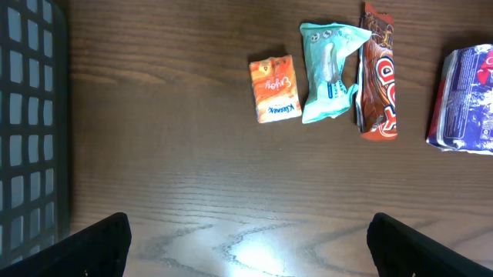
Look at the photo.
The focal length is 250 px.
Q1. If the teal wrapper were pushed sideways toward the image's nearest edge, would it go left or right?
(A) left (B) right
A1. B

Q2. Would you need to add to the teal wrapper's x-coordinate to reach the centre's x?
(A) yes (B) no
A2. B

